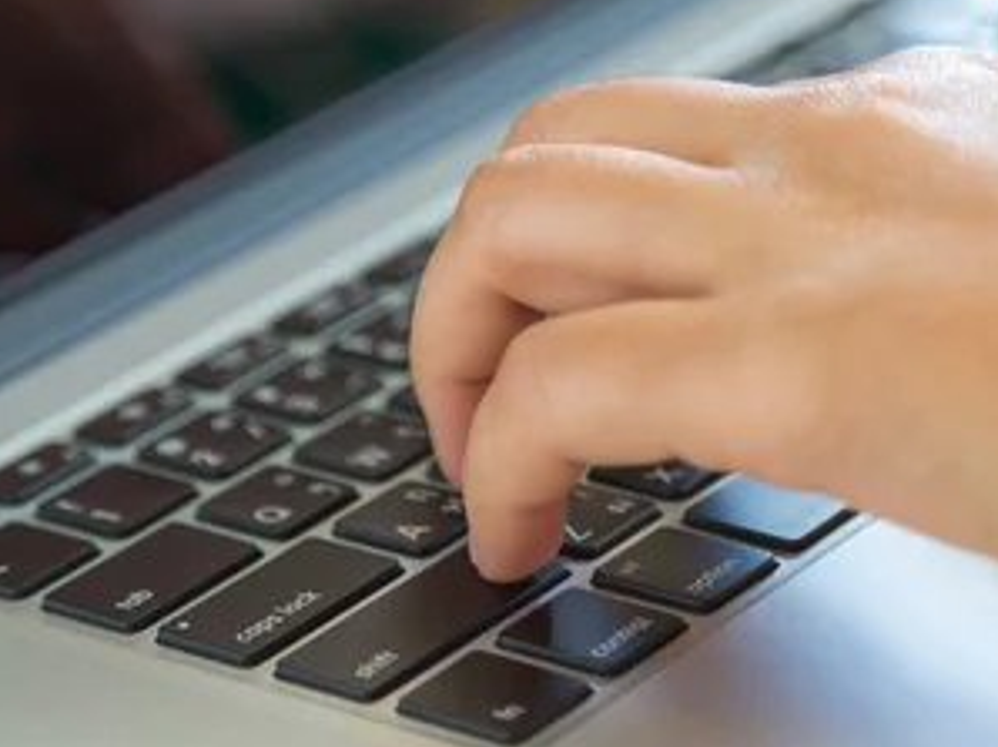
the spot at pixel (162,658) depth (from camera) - 45.8cm
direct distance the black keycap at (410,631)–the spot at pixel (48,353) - 10.6cm
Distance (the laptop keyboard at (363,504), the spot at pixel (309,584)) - 2.1cm
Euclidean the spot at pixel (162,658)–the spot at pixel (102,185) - 11.0cm
